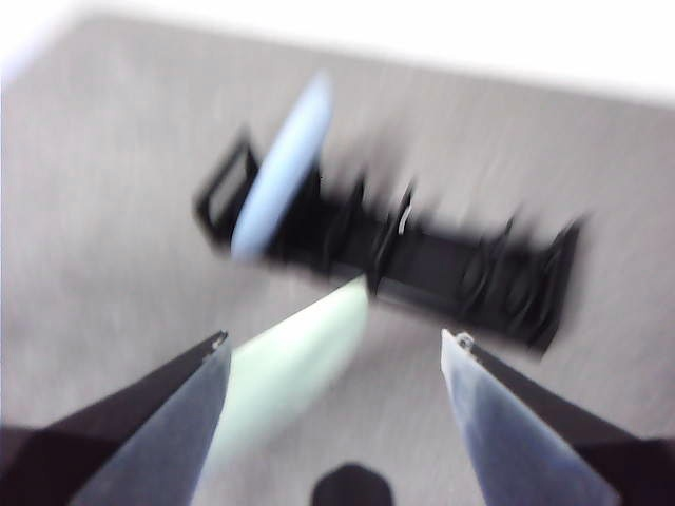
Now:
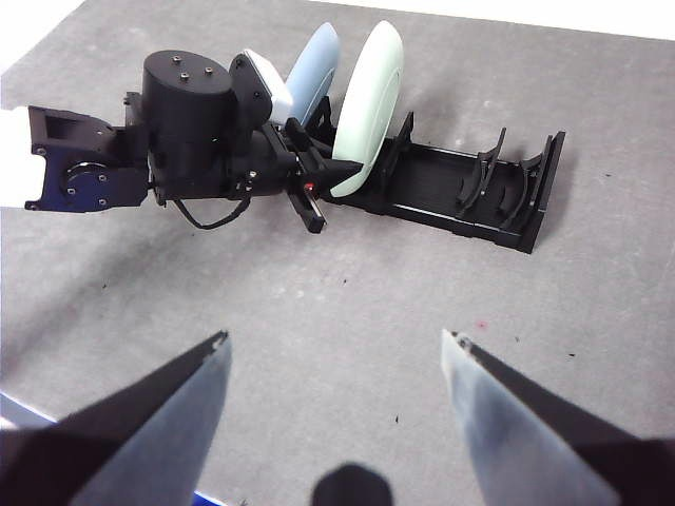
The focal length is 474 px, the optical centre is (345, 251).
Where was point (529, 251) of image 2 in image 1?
[541, 355]
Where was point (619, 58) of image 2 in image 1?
[635, 126]
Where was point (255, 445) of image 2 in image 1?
out of view
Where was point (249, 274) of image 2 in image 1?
hidden
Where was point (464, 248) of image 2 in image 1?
hidden
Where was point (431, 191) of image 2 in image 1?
[430, 276]
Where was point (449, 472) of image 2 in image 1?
out of view
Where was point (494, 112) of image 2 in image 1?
[499, 183]
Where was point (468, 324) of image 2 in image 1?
hidden
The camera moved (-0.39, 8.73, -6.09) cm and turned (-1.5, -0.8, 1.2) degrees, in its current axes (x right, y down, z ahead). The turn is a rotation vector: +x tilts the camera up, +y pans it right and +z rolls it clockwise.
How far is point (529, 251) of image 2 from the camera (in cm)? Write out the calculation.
Match in image 1: (541, 355)
Lens distortion: small
Without the rotation = (541, 355) rotated by (1.5, 0.8, -1.2) degrees = (550, 338)
Parallax in y = 338 − 251 = 87 px
Pixels from centre = 338 − 251 = 87 px
Depth = (focal length × move down − pixels from centre × move ahead) / parallax = (474 × 8.73 − 87 × (-6.09)) / 87 = (4138.02 − (-529.83)) / 87 = 4667.85 / 87 = 53.7 cm
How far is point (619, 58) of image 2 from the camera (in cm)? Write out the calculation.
Match in image 1: (635, 126)
Lens distortion: small
Without the rotation = (635, 126) rotated by (1.5, 0.8, -1.2) degrees = (644, 105)
Parallax in y = 105 − 58 = 47 px
Pixels from centre = 105 − 251 = -146 px
Depth = (focal length × move down − pixels from centre × move ahead) / parallax = (474 × 8.73 − (-146) × (-6.09)) / 47 = (4138.02 − 889.14) / 47 = 3248.88 / 47 = 69.1 cm
